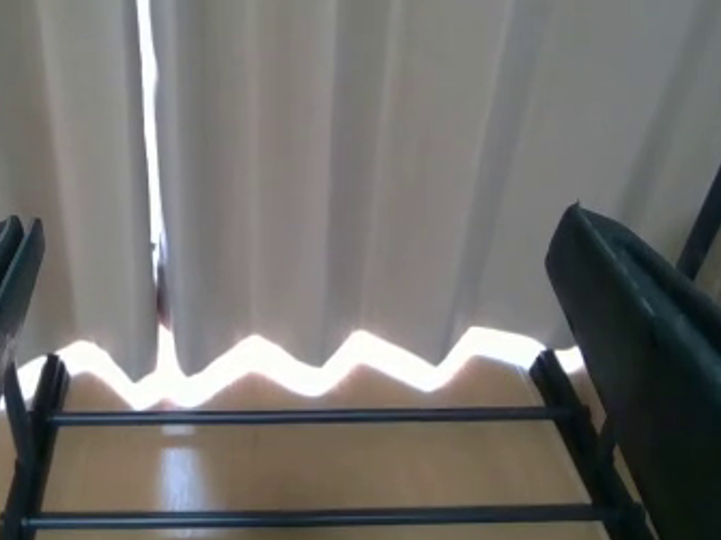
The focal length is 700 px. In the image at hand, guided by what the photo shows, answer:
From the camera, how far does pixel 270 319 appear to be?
3.367 feet

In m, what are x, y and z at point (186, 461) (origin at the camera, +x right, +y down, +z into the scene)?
(-0.231, 0.254, 0.906)

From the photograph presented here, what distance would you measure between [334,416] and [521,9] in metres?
0.568

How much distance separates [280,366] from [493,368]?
1.072 feet

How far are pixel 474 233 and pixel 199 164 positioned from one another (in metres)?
0.375

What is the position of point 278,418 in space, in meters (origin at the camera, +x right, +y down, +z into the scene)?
(-0.117, 0.207, 0.980)

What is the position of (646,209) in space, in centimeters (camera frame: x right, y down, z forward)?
(37.7, -8.2, 101.4)

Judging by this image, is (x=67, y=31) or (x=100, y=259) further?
(x=100, y=259)

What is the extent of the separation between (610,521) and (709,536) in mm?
840

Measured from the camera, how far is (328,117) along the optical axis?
31.86 inches

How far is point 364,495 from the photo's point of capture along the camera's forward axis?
0.906m

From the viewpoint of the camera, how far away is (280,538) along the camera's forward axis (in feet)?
2.745

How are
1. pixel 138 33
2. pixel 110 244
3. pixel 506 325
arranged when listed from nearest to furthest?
pixel 138 33
pixel 110 244
pixel 506 325

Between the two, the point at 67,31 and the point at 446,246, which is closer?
the point at 67,31

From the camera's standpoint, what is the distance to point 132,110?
0.761 m

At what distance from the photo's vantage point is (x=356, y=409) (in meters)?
1.015

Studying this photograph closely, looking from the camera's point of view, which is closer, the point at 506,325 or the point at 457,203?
the point at 457,203

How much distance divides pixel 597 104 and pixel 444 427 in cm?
46.6

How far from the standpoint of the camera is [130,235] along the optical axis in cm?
85.9

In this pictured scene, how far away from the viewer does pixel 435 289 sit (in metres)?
1.012

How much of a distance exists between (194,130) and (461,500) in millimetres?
569

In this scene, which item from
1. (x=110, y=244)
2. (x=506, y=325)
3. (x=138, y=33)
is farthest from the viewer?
(x=506, y=325)

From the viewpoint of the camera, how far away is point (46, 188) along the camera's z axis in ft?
2.786
